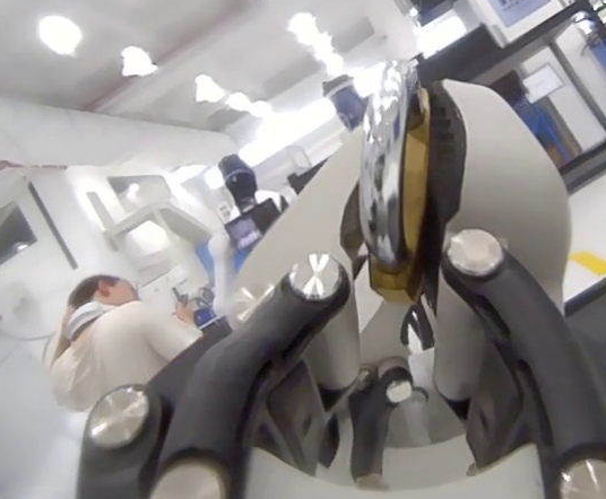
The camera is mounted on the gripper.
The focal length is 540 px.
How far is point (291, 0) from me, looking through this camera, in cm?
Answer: 567.7 cm
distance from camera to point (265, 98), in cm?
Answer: 612.6 cm
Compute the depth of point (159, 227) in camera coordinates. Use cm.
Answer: 648.9 cm
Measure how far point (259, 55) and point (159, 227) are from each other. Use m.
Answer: 2.190 m
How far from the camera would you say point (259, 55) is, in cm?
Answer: 595.8 cm
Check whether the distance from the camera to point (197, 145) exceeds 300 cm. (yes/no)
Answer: Yes
